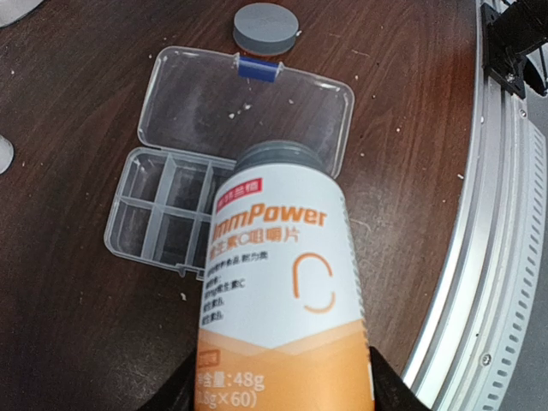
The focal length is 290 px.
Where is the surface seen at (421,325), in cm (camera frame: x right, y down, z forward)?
(9.9, 7.8, 17.7)

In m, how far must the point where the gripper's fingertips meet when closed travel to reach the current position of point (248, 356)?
0.042

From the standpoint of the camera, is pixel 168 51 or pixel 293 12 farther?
pixel 293 12

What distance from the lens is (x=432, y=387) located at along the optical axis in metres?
0.167

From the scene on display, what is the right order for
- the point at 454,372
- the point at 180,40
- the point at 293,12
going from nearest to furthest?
the point at 454,372 → the point at 180,40 → the point at 293,12

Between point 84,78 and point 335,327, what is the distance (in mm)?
246

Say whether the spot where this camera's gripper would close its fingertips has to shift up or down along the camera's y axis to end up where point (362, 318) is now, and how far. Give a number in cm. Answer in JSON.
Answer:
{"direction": "up", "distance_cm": 2.5}

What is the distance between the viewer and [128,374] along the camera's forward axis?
141 mm

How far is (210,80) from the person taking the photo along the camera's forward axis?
19.1 centimetres

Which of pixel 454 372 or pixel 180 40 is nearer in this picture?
pixel 454 372

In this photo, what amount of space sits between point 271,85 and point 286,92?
0.040ft

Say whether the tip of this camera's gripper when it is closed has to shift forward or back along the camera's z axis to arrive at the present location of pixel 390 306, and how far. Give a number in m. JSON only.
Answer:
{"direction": "forward", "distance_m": 0.084}

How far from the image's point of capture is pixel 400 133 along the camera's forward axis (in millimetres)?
207

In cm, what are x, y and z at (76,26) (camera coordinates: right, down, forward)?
(-19.5, -17.8, 18.6)

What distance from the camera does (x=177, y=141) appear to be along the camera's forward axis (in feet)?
0.575

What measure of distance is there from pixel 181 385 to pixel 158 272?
10.3 cm

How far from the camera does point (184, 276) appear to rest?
6.34 inches

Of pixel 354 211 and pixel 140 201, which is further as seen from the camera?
pixel 354 211

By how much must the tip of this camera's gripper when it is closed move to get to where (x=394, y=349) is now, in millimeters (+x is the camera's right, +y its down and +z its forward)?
(75, 39, 78)

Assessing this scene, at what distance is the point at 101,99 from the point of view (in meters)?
0.175

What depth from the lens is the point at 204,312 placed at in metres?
0.074

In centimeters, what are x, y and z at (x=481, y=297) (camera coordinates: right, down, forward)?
(16.2, 6.7, 18.8)

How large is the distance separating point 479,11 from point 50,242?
1.919ft

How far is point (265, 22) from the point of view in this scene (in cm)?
19.0

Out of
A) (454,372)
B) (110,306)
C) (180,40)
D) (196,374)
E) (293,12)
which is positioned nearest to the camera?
(196,374)

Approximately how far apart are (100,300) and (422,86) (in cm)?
30.4

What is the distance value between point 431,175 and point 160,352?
0.228 metres
